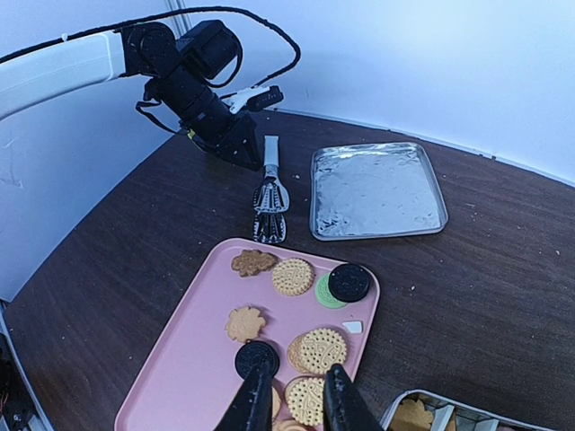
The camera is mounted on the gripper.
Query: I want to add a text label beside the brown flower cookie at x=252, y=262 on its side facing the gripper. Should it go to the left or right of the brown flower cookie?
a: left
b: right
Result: b: right
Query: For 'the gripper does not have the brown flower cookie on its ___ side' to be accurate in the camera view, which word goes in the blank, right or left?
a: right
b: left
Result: a: right
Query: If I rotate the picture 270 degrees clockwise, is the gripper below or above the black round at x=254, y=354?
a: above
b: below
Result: a: above
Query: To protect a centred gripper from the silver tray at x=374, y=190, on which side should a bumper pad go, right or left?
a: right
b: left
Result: a: right
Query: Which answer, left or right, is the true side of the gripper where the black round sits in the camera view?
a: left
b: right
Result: a: left
